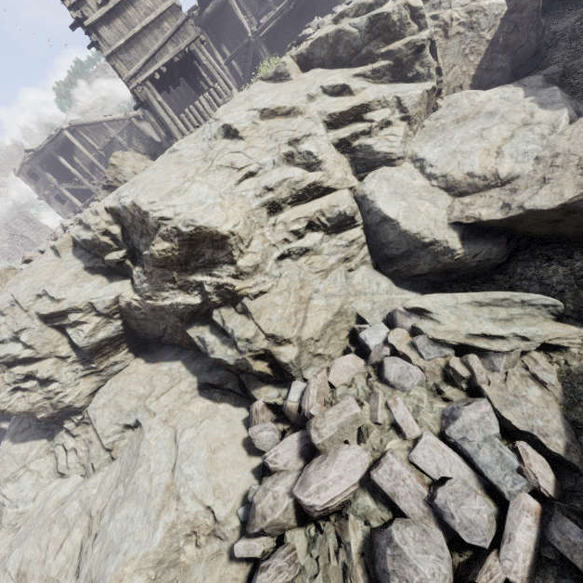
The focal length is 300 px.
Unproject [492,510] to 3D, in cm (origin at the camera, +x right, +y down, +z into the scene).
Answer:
(272, 295, 402)

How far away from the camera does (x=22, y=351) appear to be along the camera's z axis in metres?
8.30

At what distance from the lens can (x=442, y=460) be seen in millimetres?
4425

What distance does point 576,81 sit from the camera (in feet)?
31.8

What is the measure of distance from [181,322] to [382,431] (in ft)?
18.1

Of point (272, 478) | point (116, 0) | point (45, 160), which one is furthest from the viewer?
point (45, 160)

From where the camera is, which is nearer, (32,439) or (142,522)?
(142,522)

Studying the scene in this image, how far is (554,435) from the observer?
421 centimetres

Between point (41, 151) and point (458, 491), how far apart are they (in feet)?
128

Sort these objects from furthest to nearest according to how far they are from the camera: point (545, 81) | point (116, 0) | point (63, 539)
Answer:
point (116, 0) → point (545, 81) → point (63, 539)

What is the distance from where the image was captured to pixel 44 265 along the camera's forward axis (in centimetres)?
890

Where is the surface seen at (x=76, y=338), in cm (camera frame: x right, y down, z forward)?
(-591, 129, 815)

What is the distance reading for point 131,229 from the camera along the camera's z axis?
7367 mm

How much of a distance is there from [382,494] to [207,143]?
340 inches

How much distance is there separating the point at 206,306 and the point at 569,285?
764 centimetres

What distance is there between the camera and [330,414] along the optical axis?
17.6 feet

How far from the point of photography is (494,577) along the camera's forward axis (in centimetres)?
350

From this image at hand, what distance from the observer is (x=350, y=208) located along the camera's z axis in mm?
7315

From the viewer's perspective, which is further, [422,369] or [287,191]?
[287,191]

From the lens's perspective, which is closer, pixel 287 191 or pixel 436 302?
pixel 436 302

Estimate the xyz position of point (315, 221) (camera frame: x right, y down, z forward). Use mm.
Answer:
(592, -1753, 7433)

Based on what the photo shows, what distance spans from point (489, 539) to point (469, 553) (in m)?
0.41

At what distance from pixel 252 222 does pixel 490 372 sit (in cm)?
567
